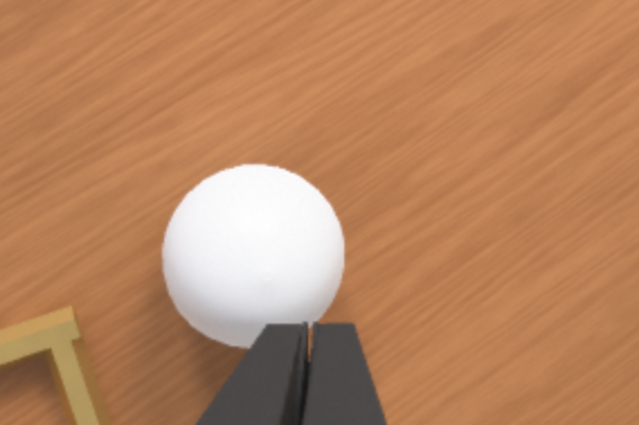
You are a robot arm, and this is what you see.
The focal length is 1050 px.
Prompt: how far sideways is the hex key @ (28, 345) from the tool tip
I need it in centimeters. Return JSON. Use signs: + is right.
Response: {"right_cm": -7.2}

Prompt: Determine the left-right offset of the ball @ (253, 252) from the fingertips. I need it in centimeters. Return JSON. Positive means right.
Response: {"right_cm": -1.6}

Prompt: Depth estimate for the hex key @ (28, 345), please. I need it in centimeters. Return JSON.
Response: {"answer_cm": 25.0}

Prompt: Camera distance of the ball @ (253, 252) (centimeters)? Return JSON.
Response: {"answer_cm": 22.9}

